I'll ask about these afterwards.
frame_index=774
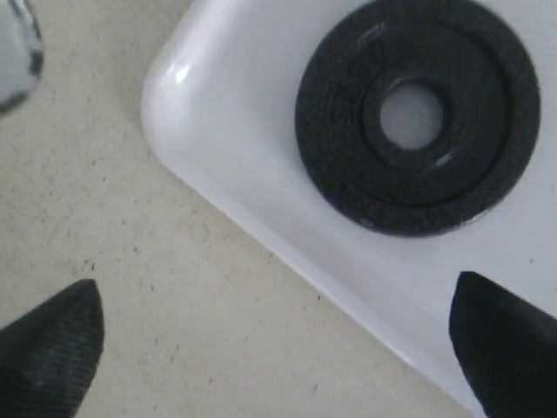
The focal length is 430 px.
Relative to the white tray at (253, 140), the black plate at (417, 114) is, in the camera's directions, 6.7 centimetres right, 0.9 centimetres up and 1.3 centimetres back.
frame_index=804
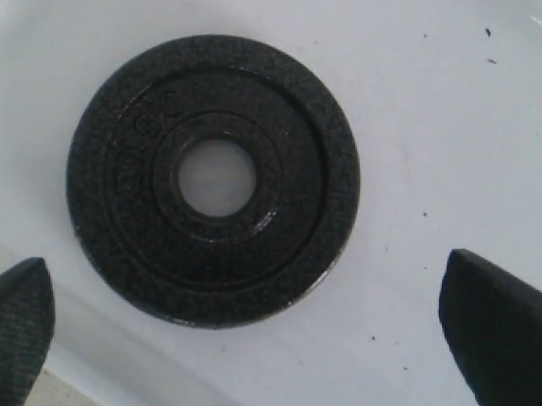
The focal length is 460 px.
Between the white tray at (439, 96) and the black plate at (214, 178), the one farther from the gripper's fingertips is the white tray.
